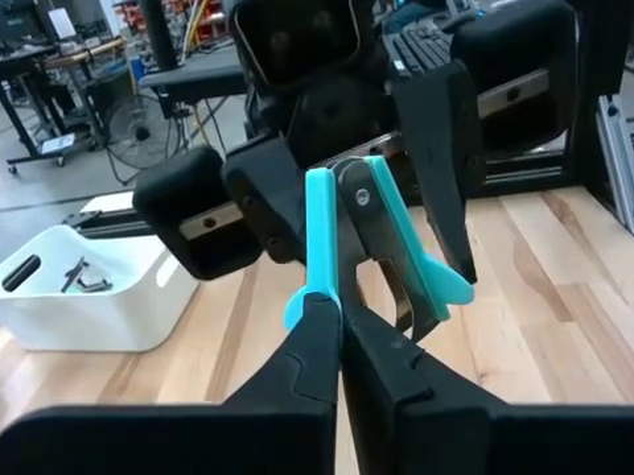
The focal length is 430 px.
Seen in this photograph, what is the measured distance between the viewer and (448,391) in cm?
6.2

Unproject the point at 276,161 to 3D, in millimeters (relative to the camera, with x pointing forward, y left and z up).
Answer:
(168, 16, 30)

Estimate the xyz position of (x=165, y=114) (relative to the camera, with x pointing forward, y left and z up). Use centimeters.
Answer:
(105.2, 37.8, 30.8)

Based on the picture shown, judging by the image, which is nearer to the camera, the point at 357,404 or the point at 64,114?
the point at 357,404

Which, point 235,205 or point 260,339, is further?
point 260,339

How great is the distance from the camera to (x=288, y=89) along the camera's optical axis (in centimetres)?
18.6

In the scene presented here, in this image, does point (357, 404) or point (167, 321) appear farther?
point (167, 321)

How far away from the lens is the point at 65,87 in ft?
12.937

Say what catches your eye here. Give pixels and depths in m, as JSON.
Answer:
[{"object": "teal handle", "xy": [321, 238], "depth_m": 0.112}]

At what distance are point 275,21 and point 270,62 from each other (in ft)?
0.052

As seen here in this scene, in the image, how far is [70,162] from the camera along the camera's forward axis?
3.785 metres

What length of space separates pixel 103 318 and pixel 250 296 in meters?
0.147

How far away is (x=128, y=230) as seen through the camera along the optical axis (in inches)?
24.46

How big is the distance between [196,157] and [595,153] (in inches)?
19.75

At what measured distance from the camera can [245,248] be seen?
0.215 meters

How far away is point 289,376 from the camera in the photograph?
66mm

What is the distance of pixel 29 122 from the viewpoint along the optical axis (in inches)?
167.62

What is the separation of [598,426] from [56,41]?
4631mm
